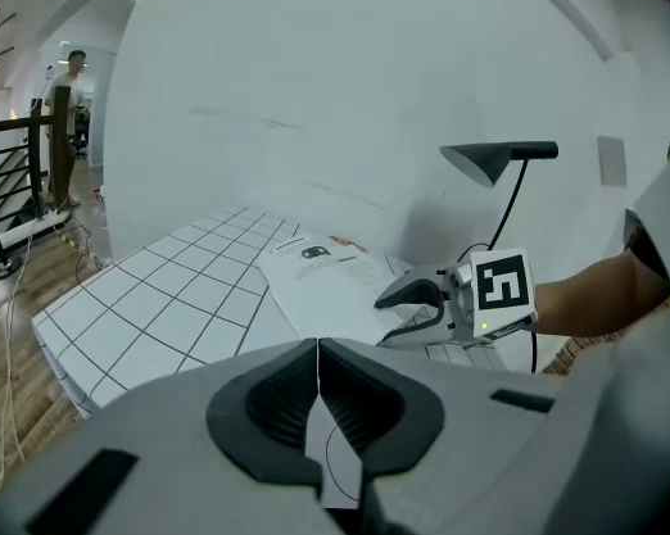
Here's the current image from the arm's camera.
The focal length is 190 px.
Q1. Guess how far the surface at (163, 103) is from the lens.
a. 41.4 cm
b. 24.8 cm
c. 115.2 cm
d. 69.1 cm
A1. a. 41.4 cm

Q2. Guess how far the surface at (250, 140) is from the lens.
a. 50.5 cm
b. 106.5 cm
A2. a. 50.5 cm

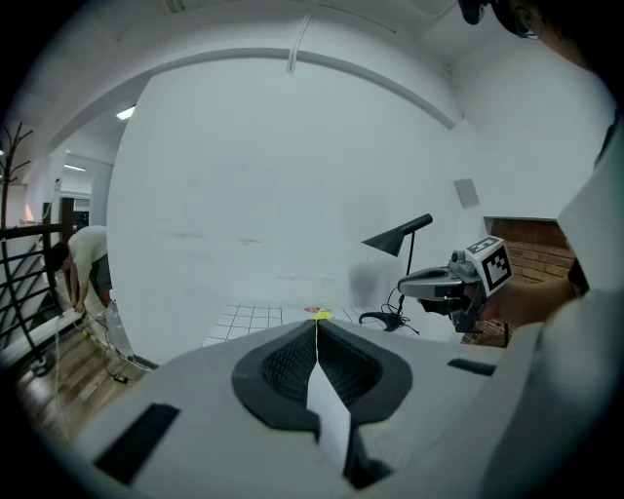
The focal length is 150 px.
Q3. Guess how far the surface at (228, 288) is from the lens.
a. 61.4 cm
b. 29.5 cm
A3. a. 61.4 cm

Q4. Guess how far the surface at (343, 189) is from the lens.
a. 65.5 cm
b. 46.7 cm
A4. a. 65.5 cm

